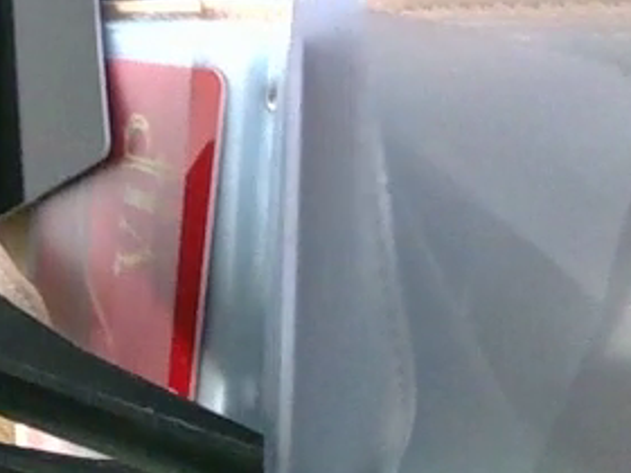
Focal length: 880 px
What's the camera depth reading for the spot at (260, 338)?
5.3 inches
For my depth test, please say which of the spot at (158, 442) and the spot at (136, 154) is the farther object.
the spot at (136, 154)
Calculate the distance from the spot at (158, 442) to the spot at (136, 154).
2.3 inches
